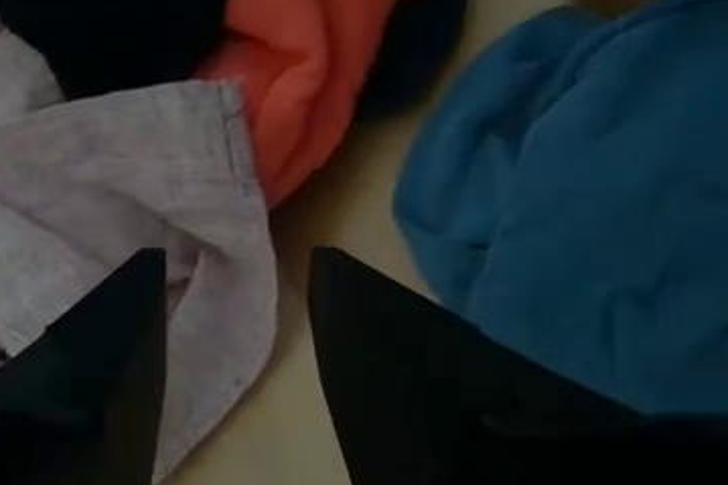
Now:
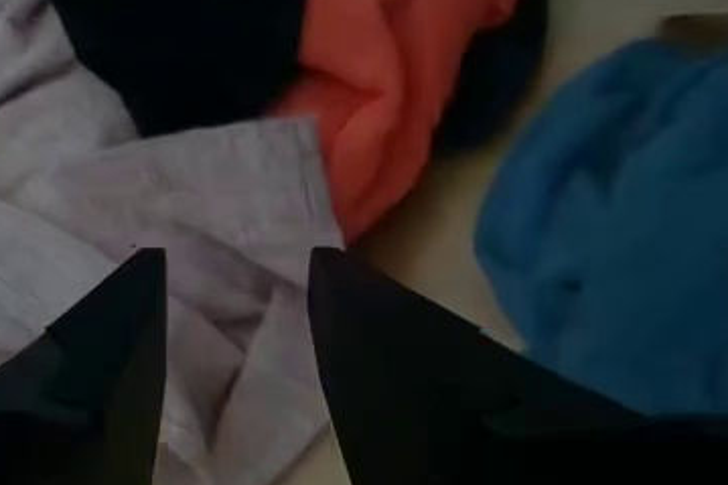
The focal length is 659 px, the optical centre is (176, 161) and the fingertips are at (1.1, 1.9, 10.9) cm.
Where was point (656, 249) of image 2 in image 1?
[558, 207]
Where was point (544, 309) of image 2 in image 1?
[456, 267]
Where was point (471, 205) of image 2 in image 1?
[391, 169]
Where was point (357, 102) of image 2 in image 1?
[282, 66]
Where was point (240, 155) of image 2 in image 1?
[165, 119]
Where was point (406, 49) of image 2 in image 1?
[330, 14]
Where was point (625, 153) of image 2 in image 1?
[533, 117]
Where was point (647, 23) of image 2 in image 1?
out of view
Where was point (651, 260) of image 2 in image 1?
[553, 218]
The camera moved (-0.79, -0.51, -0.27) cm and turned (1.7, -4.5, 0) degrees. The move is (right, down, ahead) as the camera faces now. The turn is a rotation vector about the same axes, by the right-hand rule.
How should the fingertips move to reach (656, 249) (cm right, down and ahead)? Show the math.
In image 1: (558, 207)
Lens distortion: small, but the point shifts too little to triangulate reliably
Estimated depth ≈ 15.5 cm
Right of the camera = (x − centre x) × depth / focal length = (656 − 176) × 15.5 / 659 = 11.3 cm
Down from the camera = (y − centre y) × depth / focal length = (249 − 161) × 15.5 / 659 = 2.1 cm
From the fingertips = (right, down, depth) − fingertips = (11.3, 2.1, 15.5) − (1.1, 1.9, 10.9) = (10.2, 0.2, 4.6) cm
If I closed now, would that point be between the fingertips? no
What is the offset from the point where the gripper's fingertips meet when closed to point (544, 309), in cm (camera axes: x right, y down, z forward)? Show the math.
In image 1: (456, 267)
Lens distortion: small, but the point shifts too little to triangulate reliably
Estimated depth ≈ 18.0 cm
Right of the camera ≈ 10.2 cm
Down from the camera ≈ 4.1 cm
From the fingertips = (right, down, depth) − fingertips = (10.2, 4.1, 18.0) − (1.1, 1.9, 10.9) = (9.1, 2.2, 7.1) cm
If I closed now, would that point be between the fingertips? no
